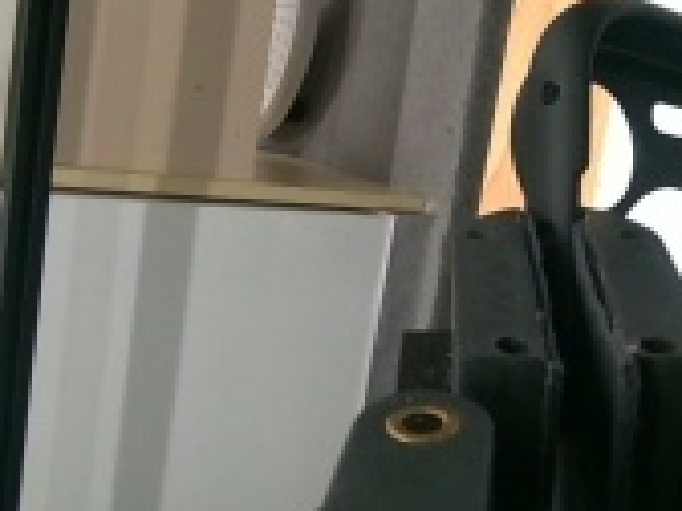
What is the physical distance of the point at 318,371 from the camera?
58.99 inches

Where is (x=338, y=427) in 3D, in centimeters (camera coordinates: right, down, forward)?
(0.1, 29.8, 154.9)

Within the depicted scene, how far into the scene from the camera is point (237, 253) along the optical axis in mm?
1378

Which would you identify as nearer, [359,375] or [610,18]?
[610,18]

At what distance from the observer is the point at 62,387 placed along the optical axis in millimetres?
1305

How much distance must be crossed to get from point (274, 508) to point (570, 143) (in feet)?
4.894

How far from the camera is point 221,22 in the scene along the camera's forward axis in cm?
132.6

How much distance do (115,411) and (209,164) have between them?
38.9 cm

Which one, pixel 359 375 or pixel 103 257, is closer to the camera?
pixel 103 257

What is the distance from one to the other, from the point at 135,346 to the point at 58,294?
5.38 inches

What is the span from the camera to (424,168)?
5.182 feet

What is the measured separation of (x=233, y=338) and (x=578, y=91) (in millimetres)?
1327

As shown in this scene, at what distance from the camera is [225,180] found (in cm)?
137.9

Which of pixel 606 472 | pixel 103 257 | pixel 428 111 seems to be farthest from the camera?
pixel 428 111

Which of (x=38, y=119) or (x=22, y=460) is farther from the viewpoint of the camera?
(x=22, y=460)

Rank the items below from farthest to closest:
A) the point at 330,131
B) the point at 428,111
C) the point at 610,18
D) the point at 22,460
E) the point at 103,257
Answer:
the point at 330,131
the point at 428,111
the point at 103,257
the point at 22,460
the point at 610,18

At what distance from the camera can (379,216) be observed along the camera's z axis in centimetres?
148.6

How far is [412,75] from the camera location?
161.3 centimetres

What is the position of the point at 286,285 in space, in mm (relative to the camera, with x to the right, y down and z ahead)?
(-82, 48, 1431)

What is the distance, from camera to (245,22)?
1341 millimetres

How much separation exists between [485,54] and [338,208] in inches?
13.79

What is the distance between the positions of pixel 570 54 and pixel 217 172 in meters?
1.293

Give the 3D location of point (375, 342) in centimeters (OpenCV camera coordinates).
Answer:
(6.4, 15.1, 154.4)
